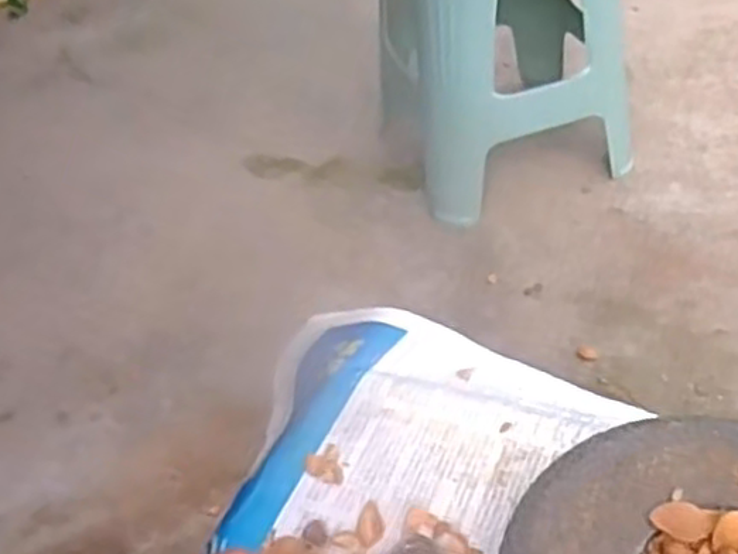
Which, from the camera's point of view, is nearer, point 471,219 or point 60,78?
point 471,219

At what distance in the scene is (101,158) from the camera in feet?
5.458

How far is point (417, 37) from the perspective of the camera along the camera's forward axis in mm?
1279

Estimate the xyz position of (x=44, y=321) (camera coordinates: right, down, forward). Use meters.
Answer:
(-0.473, 0.066, 1.373)

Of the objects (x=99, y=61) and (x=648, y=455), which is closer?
(x=648, y=455)

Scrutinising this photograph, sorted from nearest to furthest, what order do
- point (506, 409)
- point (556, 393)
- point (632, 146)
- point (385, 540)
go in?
point (385, 540), point (506, 409), point (556, 393), point (632, 146)

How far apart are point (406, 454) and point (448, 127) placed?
81.3 centimetres

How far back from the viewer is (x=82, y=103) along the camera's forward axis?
180.4 cm

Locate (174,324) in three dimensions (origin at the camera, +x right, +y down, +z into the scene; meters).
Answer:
(-0.275, 0.068, 1.316)

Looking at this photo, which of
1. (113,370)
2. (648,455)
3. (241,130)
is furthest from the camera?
(241,130)

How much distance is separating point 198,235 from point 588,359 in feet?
2.122

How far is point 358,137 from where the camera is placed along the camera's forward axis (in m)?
1.644

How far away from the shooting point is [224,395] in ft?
4.054

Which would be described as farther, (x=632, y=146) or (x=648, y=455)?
(x=632, y=146)

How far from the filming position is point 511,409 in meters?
0.566

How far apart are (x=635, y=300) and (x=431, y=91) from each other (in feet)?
1.341

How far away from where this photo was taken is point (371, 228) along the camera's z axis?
4.654 ft

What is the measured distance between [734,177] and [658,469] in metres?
1.068

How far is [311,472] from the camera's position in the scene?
1.811 ft

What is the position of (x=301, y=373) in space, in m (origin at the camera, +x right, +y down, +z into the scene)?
(-0.047, 0.069, 0.649)

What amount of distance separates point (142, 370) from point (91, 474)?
0.156 metres

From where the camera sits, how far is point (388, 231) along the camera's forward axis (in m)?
1.408

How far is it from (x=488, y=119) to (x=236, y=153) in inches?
20.39
